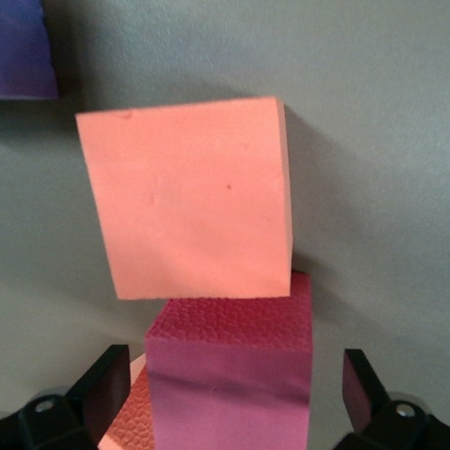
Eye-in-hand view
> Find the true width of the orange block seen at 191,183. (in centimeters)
Something like 6.0 cm.
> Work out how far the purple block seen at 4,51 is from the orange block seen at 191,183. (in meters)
Approximately 0.092 m.
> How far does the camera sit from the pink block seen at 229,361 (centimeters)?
Looks like 11.6 cm.
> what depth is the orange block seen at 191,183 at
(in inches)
4.3 in or so.
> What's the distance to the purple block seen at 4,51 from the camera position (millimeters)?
Approximately 132 mm.
